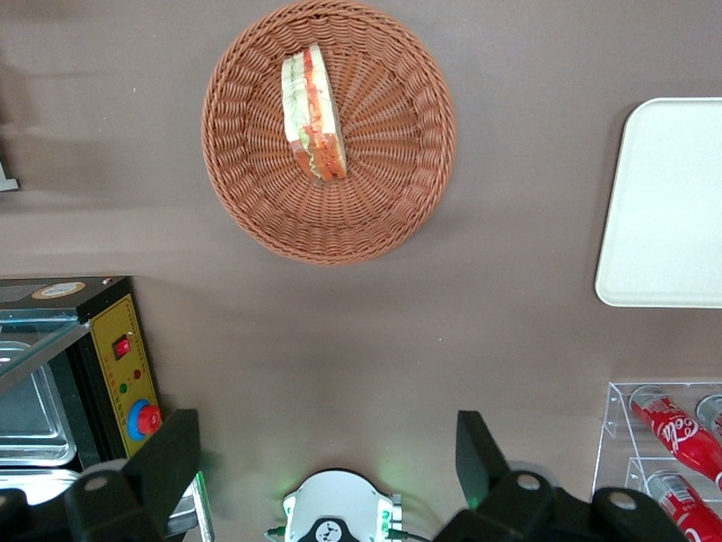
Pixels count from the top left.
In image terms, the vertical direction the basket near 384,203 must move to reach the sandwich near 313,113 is up.
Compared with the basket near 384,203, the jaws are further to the left in the image.
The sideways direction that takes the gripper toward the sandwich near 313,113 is left.
